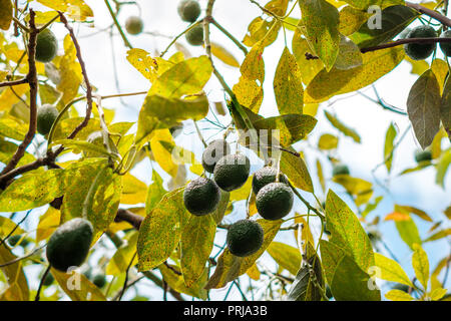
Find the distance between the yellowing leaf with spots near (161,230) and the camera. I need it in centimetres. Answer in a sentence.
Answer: From the viewpoint of this photo, the yellowing leaf with spots near (161,230) is 106.5 centimetres away.
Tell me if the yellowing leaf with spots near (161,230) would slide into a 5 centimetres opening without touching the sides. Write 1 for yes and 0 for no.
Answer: 0
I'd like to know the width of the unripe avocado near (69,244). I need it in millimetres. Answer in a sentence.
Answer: Measured across, the unripe avocado near (69,244) comes to 53 millimetres.
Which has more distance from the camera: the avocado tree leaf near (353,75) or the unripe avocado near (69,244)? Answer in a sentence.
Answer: Between the unripe avocado near (69,244) and the avocado tree leaf near (353,75), the greater distance from the camera belongs to the avocado tree leaf.
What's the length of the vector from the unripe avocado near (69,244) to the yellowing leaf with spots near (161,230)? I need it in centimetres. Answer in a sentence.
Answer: A straight line from the unripe avocado near (69,244) to the yellowing leaf with spots near (161,230) would be 22.2 centimetres long.
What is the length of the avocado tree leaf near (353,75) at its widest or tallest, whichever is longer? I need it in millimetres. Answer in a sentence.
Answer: The overall length of the avocado tree leaf near (353,75) works out to 189 millimetres.
